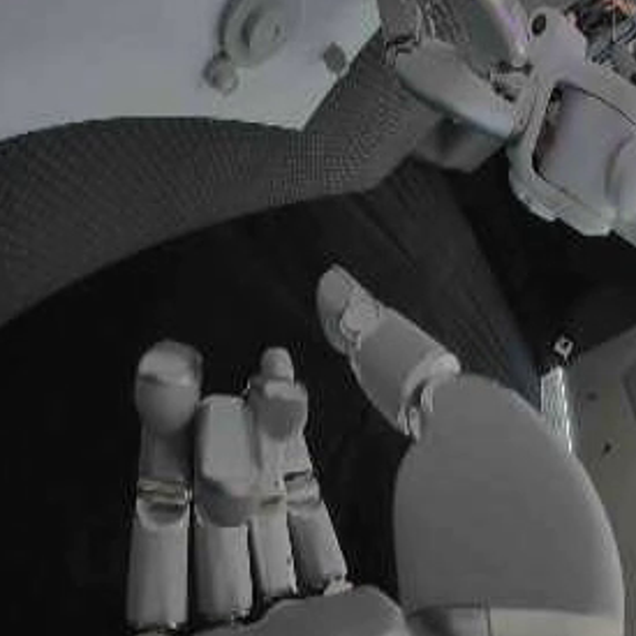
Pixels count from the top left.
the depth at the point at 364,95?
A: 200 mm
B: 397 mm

B

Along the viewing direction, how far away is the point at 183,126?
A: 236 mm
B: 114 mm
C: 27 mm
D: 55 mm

A

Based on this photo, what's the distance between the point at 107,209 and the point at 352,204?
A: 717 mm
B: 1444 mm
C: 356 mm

B

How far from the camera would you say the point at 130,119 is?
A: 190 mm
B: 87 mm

A

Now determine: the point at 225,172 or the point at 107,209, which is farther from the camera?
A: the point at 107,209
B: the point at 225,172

B

